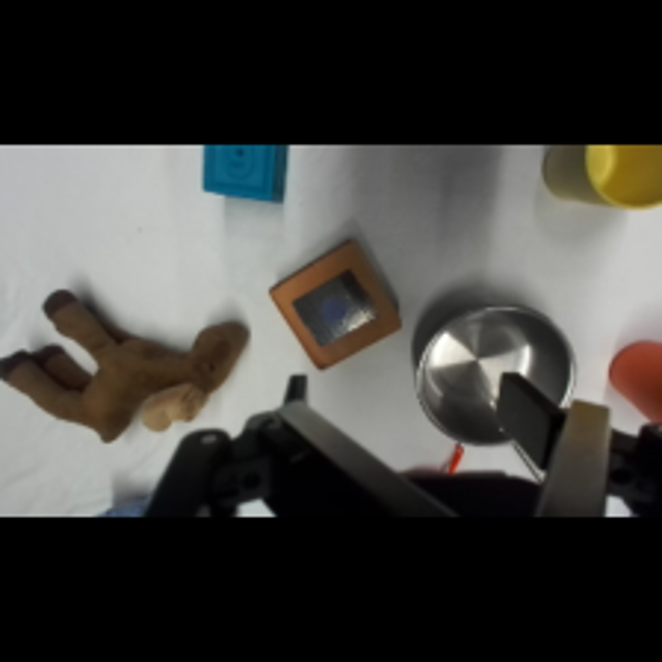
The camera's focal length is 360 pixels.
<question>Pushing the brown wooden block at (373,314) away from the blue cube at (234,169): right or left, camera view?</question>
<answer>right</answer>
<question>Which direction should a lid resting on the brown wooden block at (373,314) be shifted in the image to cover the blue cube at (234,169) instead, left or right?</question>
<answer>left</answer>
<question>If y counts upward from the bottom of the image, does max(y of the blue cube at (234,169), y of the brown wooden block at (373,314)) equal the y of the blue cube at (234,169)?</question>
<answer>yes</answer>
